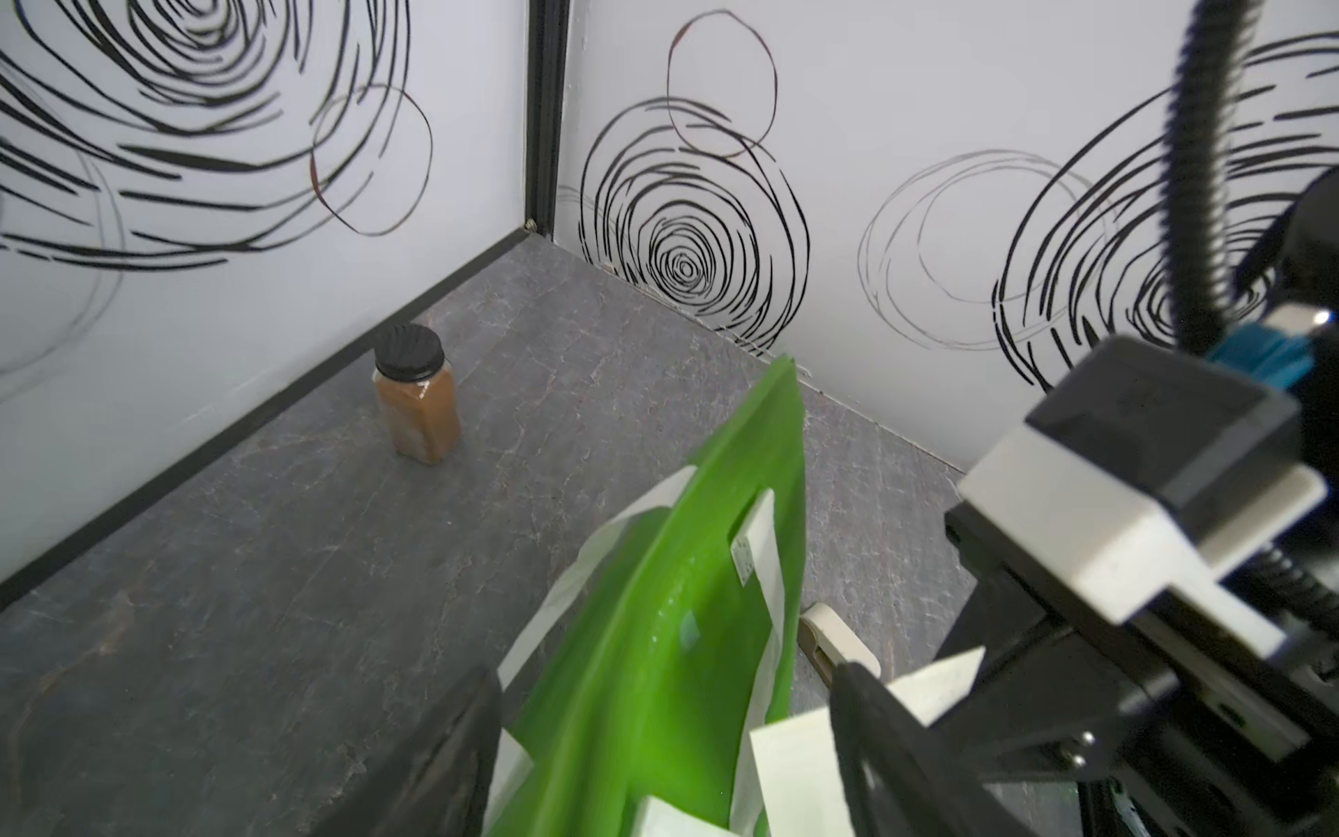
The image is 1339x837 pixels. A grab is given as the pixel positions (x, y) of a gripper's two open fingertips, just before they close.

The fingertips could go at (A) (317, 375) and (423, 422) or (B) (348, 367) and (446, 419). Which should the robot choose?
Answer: B

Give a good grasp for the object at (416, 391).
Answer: [[352, 393], [469, 359]]

